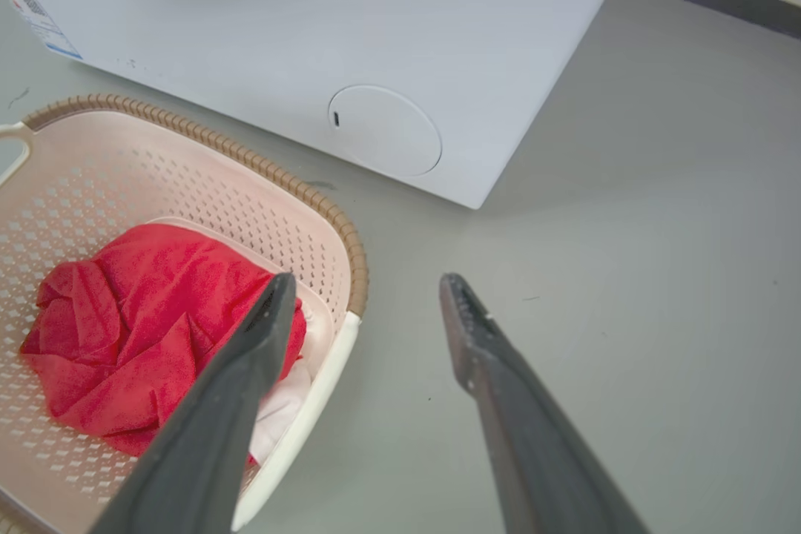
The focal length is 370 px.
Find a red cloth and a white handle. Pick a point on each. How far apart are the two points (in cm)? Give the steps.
Red cloth: at (147, 305), depth ~ 32.4 cm
White handle: at (18, 132), depth ~ 28.1 cm
Offset in the image plane ~ 16.4 cm
Depth offset = 32.4 - 28.1 = 4.3 cm
Straight-line distance = sqrt(offset in the image plane**2 + depth offset**2) = sqrt(16.4**2 + 4.3**2) = 17.0 cm
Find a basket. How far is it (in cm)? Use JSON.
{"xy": [121, 165], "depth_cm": 34.6}
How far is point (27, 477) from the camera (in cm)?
21.1
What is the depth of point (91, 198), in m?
0.36
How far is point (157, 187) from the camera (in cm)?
36.2
